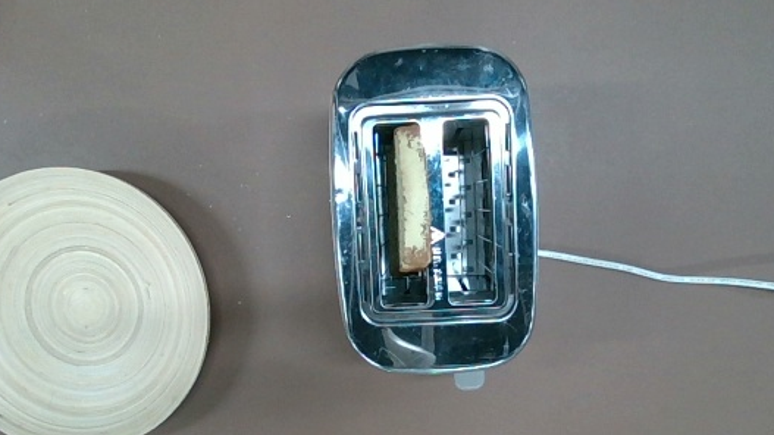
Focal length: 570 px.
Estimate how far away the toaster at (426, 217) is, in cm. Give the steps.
True span ~ 15.5 cm
Endpoints: (332, 229), (536, 205)
Span in the image = sqrt((536 - 332)**2 + (229 - 205)**2) = 205 px
Depth = focal length * true span / span in the image = 570 * 15.5 / 205 = 43.1 cm
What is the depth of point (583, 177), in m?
0.595
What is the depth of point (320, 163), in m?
0.605
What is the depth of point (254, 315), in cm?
62.4
